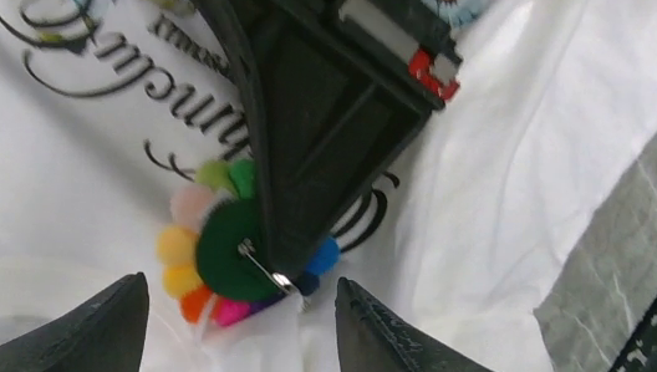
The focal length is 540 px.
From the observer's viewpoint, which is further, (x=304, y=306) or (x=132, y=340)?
(x=304, y=306)

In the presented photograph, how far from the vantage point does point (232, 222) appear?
0.655 feet

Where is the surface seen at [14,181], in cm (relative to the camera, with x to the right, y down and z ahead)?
(-13.8, -0.3, 22.1)

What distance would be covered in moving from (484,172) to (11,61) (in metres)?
0.220

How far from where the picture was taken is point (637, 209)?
29.7 centimetres

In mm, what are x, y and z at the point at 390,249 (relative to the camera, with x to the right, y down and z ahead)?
(28, 30, 254)

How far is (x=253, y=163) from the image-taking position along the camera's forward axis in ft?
0.657

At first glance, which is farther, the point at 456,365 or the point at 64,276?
the point at 64,276

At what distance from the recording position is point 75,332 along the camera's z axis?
91 mm

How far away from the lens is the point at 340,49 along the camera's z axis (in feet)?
0.597

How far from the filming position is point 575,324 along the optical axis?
287 millimetres

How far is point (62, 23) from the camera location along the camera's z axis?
0.753 ft

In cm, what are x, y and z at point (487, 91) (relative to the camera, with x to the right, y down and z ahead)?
(7.3, -4.4, 26.6)

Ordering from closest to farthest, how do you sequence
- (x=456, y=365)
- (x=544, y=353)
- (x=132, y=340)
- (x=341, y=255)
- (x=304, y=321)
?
(x=456, y=365) → (x=132, y=340) → (x=304, y=321) → (x=341, y=255) → (x=544, y=353)

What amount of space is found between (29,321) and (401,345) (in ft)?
0.636

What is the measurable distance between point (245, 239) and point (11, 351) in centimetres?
12.3

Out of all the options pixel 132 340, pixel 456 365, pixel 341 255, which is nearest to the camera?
pixel 456 365

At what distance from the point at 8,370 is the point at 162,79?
165 mm

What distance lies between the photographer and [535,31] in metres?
0.274

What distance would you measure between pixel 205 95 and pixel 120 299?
12.5cm

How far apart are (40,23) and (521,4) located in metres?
0.223

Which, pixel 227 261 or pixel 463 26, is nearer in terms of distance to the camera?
pixel 227 261

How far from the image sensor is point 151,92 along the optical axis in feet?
0.742
